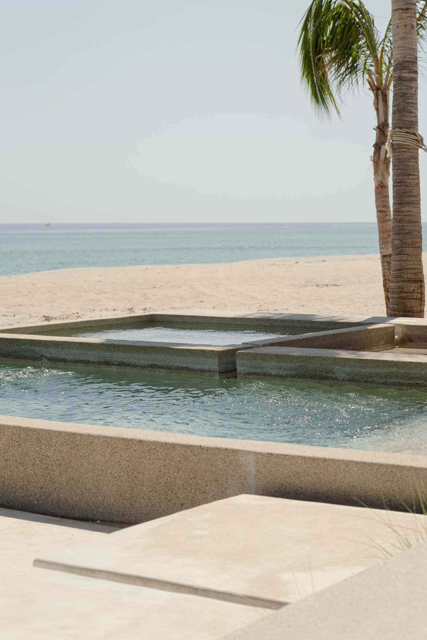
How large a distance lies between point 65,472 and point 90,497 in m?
0.16

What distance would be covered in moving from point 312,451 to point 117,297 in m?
16.1

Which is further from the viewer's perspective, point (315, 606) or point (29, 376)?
point (29, 376)

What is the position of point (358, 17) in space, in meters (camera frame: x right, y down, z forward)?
(1.72, -3.58, 10.50)

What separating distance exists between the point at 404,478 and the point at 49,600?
4.31 feet

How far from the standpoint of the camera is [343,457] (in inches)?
130

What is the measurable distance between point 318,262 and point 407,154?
3104 cm

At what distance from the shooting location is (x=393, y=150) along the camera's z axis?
29.4 feet

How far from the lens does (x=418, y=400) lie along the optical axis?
19.2 feet

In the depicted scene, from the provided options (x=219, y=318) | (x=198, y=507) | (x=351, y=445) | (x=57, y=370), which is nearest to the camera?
(x=198, y=507)

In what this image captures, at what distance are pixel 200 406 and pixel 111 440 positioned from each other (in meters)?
2.14

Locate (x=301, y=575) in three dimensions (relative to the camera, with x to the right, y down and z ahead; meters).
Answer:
(0.24, 0.71, 2.51)

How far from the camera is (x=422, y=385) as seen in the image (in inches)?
241

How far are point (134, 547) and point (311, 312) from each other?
12.9 m

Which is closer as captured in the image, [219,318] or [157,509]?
[157,509]

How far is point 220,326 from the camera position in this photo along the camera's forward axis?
954 centimetres

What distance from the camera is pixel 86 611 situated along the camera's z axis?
2.45 meters

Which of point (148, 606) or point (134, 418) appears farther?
point (134, 418)

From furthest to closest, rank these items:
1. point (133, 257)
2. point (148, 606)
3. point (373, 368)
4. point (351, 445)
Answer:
point (133, 257) > point (373, 368) > point (351, 445) > point (148, 606)

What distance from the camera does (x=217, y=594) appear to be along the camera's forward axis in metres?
2.44

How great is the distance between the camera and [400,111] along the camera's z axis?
8.91 m

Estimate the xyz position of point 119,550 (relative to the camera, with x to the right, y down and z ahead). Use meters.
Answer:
(-0.29, 0.72, 2.83)

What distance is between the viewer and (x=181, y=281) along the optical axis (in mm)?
26083
